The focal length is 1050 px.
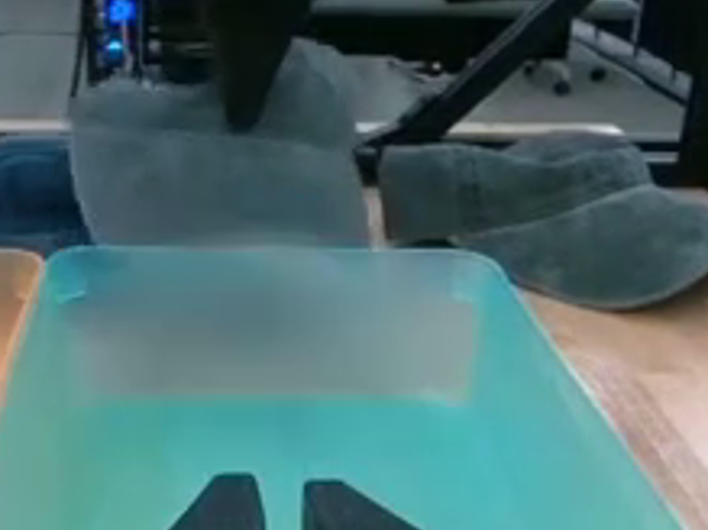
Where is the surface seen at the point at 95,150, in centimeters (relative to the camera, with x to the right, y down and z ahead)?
(-12.9, -5.7, 50.9)

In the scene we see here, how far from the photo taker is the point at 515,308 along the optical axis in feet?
1.39

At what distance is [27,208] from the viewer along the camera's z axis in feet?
1.94

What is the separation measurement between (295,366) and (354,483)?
7.3 centimetres

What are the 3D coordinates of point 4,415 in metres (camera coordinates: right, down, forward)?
(-0.108, 0.046, 0.310)

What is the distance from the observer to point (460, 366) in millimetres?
473

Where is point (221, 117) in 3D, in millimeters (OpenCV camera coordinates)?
(-67, -72, 518)

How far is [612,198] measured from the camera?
64.3 centimetres

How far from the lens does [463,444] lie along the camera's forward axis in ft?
1.47

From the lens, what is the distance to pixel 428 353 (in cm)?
47.5

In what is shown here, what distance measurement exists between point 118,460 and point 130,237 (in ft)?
0.45

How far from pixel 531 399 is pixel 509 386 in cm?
2.7

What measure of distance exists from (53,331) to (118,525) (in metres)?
0.08

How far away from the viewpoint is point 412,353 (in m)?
0.47

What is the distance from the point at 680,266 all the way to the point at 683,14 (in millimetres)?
318

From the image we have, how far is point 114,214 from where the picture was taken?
51.1 centimetres

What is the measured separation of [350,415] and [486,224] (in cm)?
23.1

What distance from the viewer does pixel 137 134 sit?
511mm
